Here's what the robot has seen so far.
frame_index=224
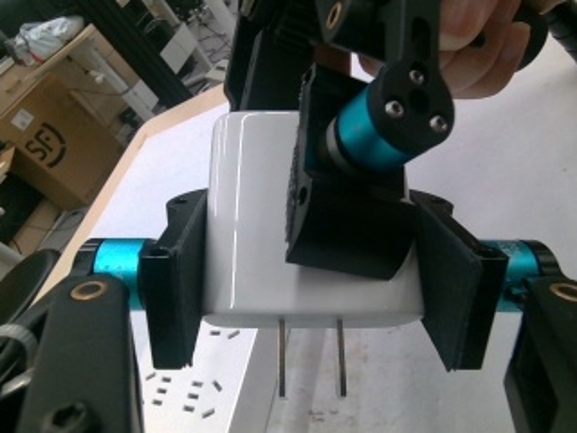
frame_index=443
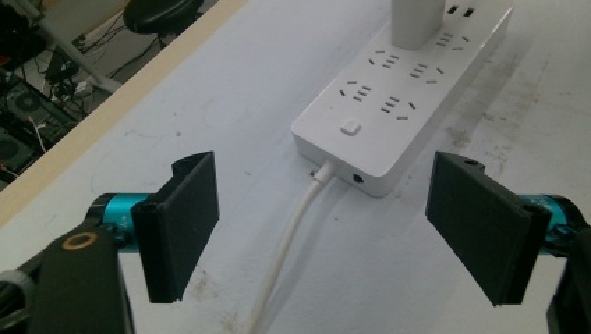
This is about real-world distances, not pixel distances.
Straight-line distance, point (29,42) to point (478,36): 276.8 centimetres.
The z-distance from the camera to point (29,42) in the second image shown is 205.1 centimetres.
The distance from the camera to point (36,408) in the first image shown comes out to 4.6 centimetres.
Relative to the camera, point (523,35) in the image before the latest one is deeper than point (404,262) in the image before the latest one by 5.3 centimetres.
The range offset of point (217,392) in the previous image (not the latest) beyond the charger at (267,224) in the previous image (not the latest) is 10.7 centimetres.
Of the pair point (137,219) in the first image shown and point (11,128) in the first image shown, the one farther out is point (11,128) in the first image shown.
